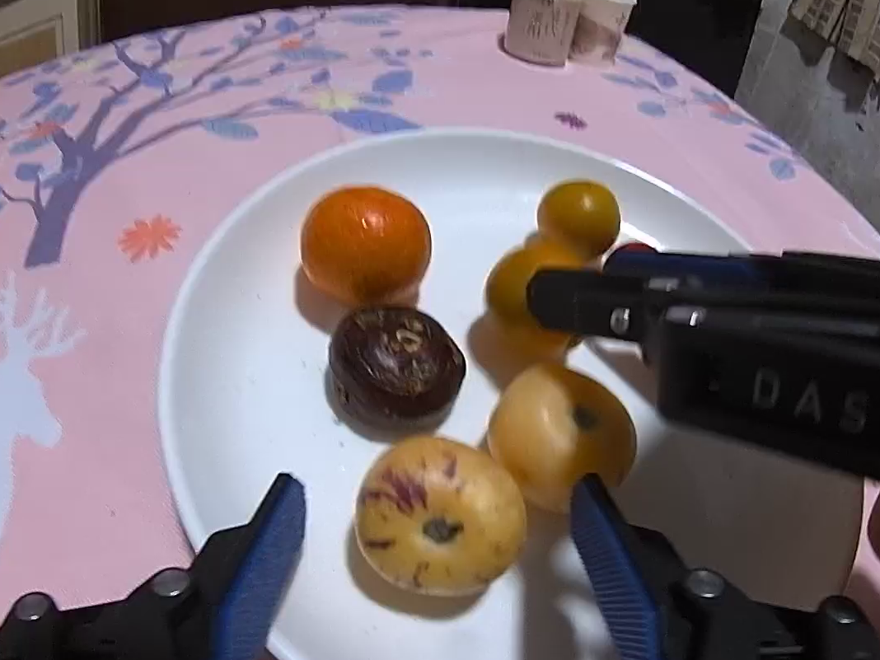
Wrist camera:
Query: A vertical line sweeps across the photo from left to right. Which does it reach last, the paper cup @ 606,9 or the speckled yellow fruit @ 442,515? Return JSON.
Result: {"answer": "the paper cup"}
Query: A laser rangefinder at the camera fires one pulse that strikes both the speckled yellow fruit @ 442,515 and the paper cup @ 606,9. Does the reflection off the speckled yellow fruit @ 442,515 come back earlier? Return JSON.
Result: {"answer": "yes"}
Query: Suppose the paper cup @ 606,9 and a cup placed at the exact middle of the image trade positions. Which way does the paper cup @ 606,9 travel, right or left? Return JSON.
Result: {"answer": "left"}
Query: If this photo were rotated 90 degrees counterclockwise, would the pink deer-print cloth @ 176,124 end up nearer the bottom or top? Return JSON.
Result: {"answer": "bottom"}
